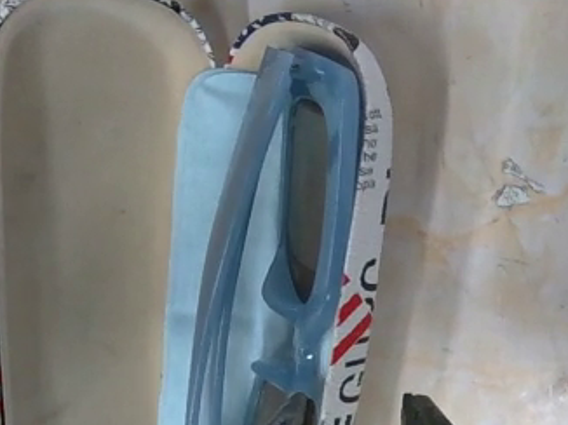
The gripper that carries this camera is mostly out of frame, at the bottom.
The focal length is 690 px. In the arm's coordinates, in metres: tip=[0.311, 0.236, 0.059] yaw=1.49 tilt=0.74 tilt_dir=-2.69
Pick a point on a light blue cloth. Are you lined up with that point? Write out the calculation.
Light blue cloth: pixel (215, 103)
Where the gripper would land if lowered straight down: (435, 349)
Offset right in the image ≈ -0.050 m
Offset up in the image ≈ 0.065 m
Image right, in the arm's axes = (cos(yaw), sin(yaw)) = (cos(1.49), sin(1.49)) = (0.081, 0.997)
Image up, in the arm's axes = (-sin(yaw), cos(yaw)) = (-0.997, 0.081)
Move = offset right × image right + offset up × image up = -0.050 × (0.081, 0.997) + 0.065 × (-0.997, 0.081) = (-0.069, -0.045) m
New position = tip + move = (0.311, 0.236) + (-0.069, -0.045) = (0.242, 0.191) m
Length of the move = √((-0.069)² + (-0.045)²) = 0.082 m
Lined up (within 0.02 m)? 0.082 ≥ 0.02, so no
